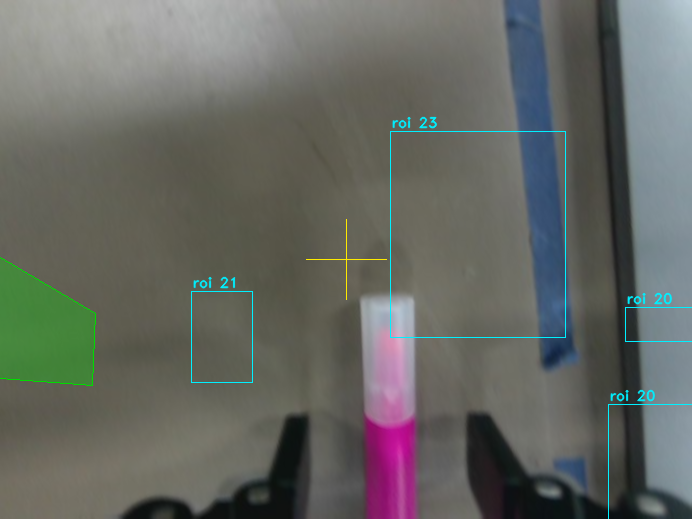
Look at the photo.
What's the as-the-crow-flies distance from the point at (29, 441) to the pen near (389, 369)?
About 0.12 m.
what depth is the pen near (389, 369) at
About 0.14 m.
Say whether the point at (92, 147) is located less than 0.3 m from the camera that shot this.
Yes.
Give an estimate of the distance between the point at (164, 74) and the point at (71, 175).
About 0.04 m.
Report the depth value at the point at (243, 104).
About 0.14 m.
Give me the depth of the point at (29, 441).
About 0.16 m.
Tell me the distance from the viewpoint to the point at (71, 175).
About 0.15 m.
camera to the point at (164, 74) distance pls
About 0.14 m.
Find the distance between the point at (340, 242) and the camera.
About 0.15 m.
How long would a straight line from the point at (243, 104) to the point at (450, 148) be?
About 0.06 m.
